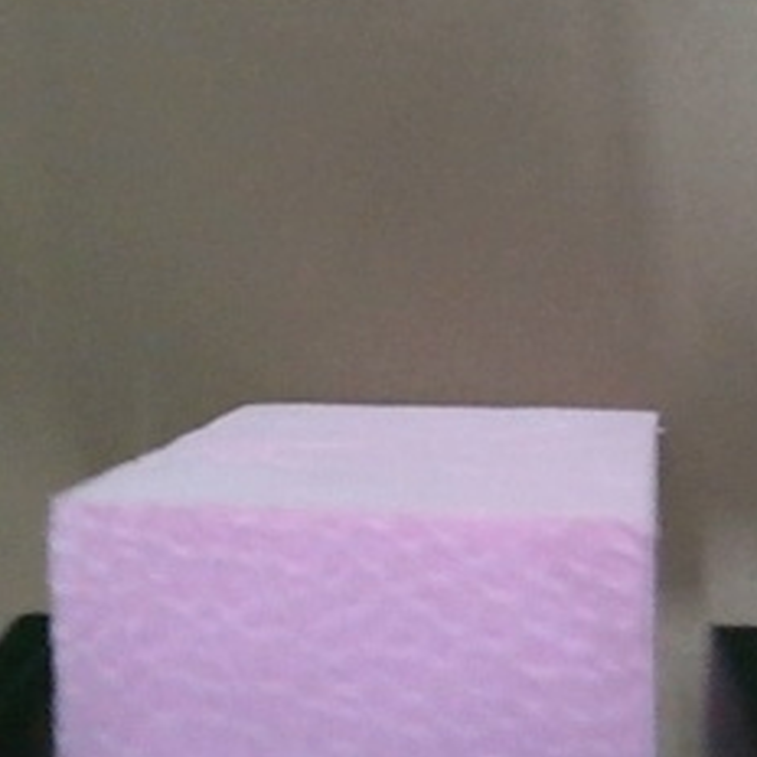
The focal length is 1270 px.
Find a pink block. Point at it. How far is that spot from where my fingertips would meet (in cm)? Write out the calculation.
Where the fingertips would meet: at (394, 707), depth ≈ 16.4 cm
Pink block: at (357, 624), depth ≈ 11.4 cm
Ahead = object depth - fingertip depth = 11.4 - 16.4 = -5.0 cm
Right of the fingertips ≈ 0.0 cm
Down from the fingertips ≈ -2.7 cm
Total distance = sqrt(ahead^2 + right^2 + down^2) = sqrt((-5.0)^2 + 0.0^2 + (-2.7)^2) = 5.7 cm
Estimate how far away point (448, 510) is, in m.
0.113
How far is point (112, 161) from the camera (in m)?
0.193
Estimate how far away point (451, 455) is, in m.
0.142
